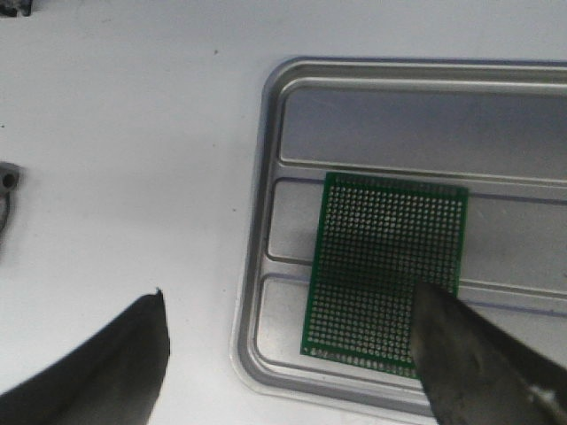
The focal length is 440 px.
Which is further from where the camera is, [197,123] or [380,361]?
[197,123]

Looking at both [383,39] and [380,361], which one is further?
[383,39]

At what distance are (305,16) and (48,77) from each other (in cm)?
14.2

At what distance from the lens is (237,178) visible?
0.211 metres

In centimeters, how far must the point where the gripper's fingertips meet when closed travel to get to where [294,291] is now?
7.9

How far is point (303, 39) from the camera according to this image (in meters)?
0.214

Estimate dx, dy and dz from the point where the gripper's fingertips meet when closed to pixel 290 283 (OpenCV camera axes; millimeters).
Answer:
(1, 5, 79)

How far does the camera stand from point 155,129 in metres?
0.223

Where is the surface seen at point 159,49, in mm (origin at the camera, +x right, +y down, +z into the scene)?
(-63, -80, 229)

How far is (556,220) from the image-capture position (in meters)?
0.178

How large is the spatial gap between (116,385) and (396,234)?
0.440 feet

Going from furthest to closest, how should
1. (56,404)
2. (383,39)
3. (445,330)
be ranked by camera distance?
(383,39), (445,330), (56,404)

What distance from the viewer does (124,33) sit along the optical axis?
23.5cm

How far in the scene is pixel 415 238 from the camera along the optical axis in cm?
18.7

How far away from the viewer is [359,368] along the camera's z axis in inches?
7.24

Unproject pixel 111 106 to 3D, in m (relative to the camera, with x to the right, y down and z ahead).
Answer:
(-0.089, -0.050, 0.230)

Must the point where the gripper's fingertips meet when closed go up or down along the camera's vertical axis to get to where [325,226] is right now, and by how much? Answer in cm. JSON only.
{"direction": "up", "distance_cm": 2.1}

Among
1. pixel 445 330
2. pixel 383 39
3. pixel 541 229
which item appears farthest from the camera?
pixel 383 39

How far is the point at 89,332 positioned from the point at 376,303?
0.138 metres

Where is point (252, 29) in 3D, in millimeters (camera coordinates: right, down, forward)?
(-14, -87, 220)

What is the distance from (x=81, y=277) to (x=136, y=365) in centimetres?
14.2

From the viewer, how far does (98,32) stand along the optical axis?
9.36 inches

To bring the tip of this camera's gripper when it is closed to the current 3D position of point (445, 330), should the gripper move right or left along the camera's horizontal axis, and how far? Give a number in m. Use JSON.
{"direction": "right", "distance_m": 0.032}

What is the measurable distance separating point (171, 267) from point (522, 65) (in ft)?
0.590

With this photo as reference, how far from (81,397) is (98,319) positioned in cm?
15.4

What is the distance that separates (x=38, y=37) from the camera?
24.5 cm

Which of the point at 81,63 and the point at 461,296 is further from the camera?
the point at 81,63
